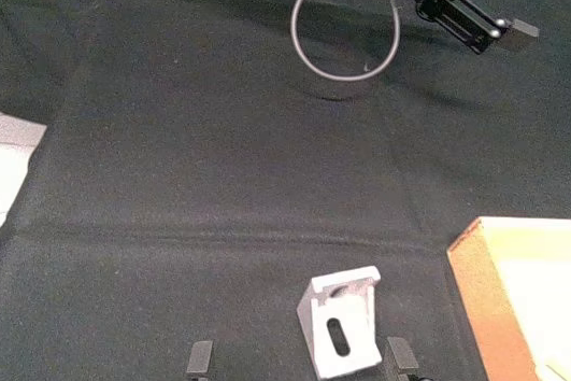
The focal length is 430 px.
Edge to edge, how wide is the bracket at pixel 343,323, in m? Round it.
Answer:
about 0.04 m
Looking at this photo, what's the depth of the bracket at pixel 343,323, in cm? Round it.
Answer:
about 23 cm
